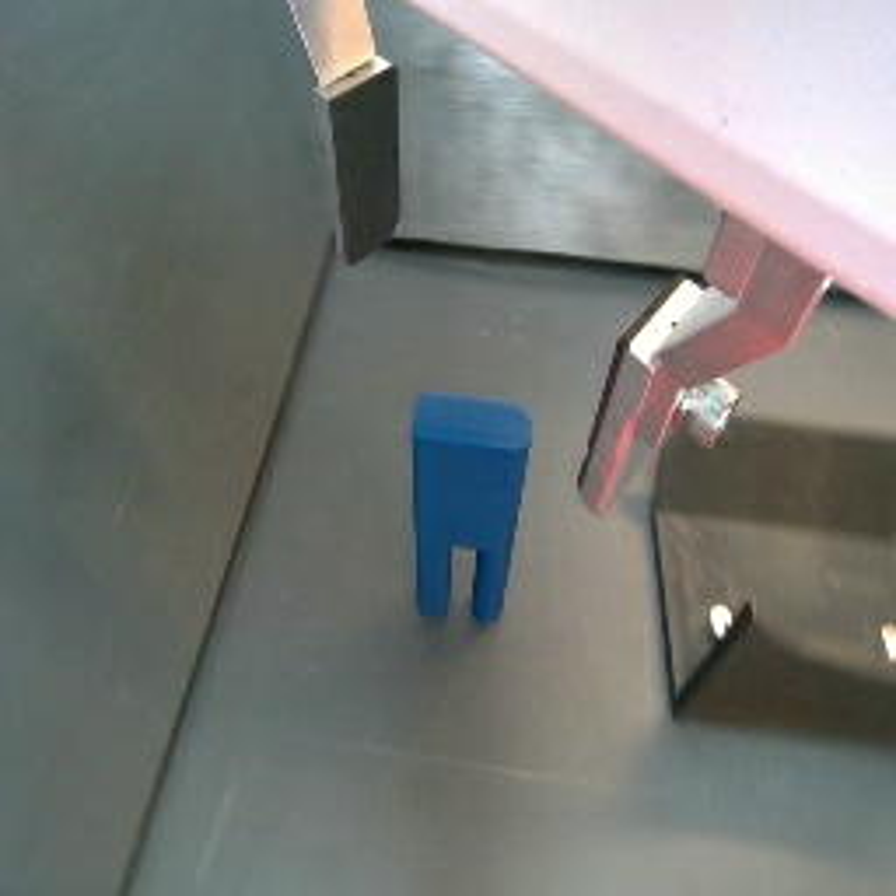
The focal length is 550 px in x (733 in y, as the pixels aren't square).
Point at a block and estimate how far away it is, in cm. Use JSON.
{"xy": [470, 456], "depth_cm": 18.1}
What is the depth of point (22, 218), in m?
0.225
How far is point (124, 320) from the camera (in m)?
0.248
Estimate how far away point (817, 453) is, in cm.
26.4
